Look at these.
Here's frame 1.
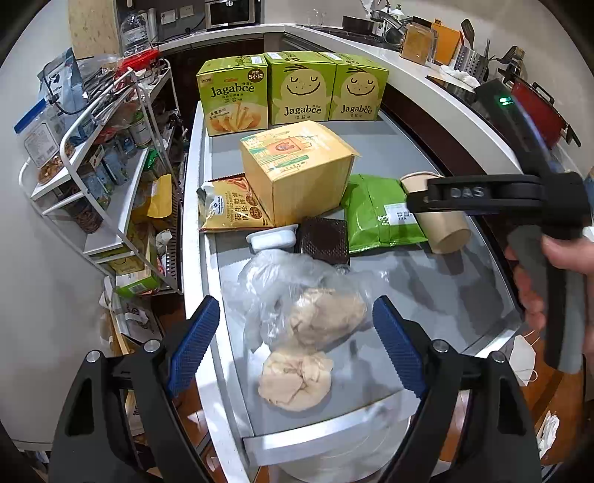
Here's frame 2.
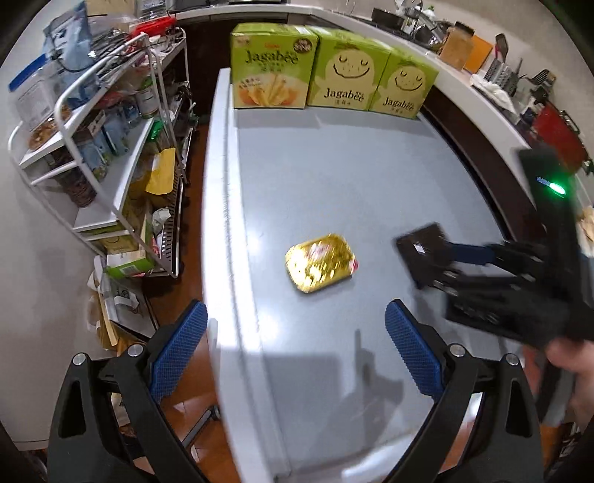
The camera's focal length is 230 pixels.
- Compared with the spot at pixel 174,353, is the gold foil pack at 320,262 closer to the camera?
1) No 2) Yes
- 1
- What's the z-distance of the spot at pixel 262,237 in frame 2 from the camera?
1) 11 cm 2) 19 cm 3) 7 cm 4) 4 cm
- 2
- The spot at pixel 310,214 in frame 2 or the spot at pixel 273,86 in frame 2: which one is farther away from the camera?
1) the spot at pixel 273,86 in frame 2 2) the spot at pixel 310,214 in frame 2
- 1
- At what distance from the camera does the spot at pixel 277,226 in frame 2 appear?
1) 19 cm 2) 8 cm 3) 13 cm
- 1
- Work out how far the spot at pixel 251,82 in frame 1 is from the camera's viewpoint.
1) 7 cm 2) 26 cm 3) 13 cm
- 2
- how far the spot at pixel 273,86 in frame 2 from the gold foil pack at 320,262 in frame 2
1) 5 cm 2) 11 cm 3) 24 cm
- 3
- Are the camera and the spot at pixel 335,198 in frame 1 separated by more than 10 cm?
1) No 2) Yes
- 2
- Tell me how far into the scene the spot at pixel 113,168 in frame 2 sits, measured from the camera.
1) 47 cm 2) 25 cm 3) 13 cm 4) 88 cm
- 1
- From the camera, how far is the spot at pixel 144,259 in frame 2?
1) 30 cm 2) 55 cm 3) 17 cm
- 2
